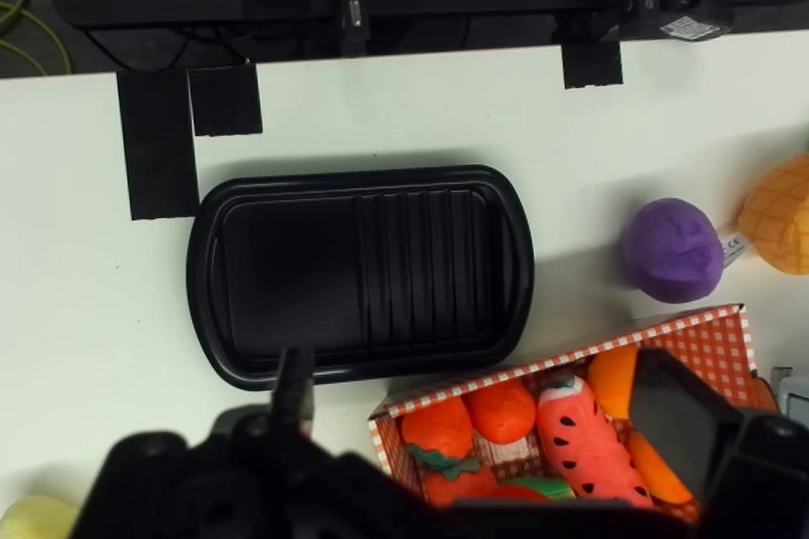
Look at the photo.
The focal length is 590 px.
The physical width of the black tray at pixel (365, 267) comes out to 156 millimeters.
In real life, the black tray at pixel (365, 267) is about 260 millimeters long.
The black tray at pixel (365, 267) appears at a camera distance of 465 millimeters.
